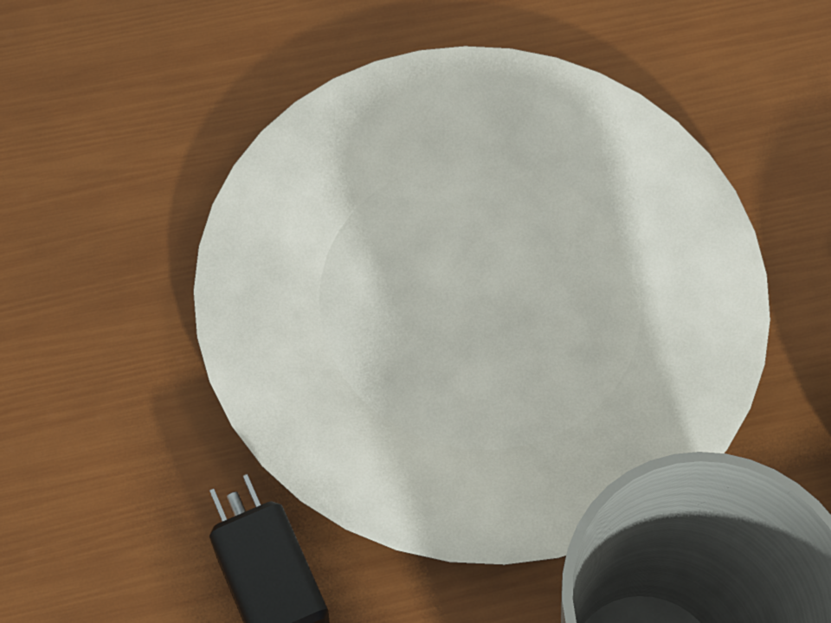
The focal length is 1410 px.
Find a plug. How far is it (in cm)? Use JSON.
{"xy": [265, 563], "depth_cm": 47.7}
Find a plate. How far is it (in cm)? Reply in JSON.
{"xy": [477, 299], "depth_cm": 55.9}
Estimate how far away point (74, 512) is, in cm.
52.1
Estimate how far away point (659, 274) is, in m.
0.563
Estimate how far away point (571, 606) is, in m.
0.398
